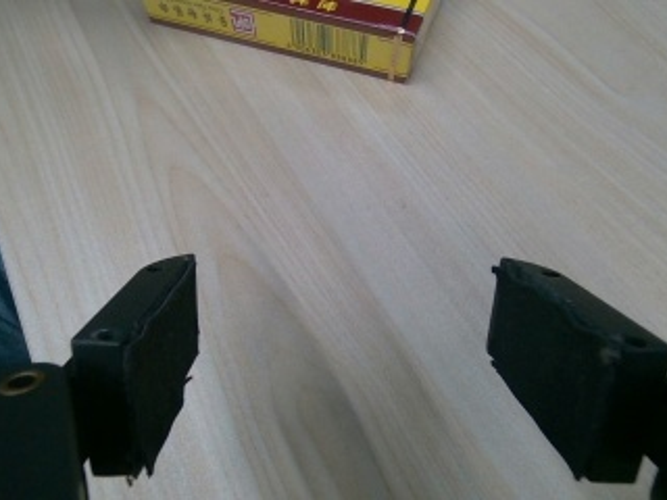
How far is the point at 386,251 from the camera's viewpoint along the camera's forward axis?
0.15 m

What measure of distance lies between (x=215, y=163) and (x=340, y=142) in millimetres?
48

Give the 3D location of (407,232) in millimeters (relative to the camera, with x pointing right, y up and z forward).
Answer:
(25, 6, 157)

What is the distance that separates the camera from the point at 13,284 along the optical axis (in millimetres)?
149

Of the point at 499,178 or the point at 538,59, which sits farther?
the point at 538,59

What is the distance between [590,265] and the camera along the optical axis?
15.1cm

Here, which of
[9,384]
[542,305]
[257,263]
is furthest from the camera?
[257,263]

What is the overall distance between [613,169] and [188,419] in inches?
6.50

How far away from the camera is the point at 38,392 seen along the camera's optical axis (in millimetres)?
58

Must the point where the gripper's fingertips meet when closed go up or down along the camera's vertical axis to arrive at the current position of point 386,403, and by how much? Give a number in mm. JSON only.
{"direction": "down", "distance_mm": 38}

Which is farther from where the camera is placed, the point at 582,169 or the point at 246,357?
the point at 582,169

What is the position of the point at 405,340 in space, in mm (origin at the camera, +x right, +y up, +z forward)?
(22, -28, 141)

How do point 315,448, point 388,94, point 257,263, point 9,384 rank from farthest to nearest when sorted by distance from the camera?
point 388,94 → point 257,263 → point 315,448 → point 9,384

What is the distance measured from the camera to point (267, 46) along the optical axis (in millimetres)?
190

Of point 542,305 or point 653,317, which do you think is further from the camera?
point 653,317

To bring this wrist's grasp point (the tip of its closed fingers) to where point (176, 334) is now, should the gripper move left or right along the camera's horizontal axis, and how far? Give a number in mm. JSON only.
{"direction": "left", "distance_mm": 29}

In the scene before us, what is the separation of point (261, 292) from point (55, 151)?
105 mm

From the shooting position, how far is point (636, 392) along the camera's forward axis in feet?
0.22

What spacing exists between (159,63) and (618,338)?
0.19 m

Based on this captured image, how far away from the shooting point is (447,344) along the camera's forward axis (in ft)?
0.46

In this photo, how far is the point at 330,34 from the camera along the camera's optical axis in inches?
6.88

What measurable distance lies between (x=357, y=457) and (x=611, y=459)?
72 millimetres

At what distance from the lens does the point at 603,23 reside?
195 mm

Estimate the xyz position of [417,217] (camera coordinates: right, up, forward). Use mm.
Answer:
(29, 11, 159)

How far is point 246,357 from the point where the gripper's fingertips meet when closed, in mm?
47

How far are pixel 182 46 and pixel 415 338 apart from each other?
0.518 feet

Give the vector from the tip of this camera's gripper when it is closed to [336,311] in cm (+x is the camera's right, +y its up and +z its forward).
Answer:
(0.1, -1.3, 3.2)
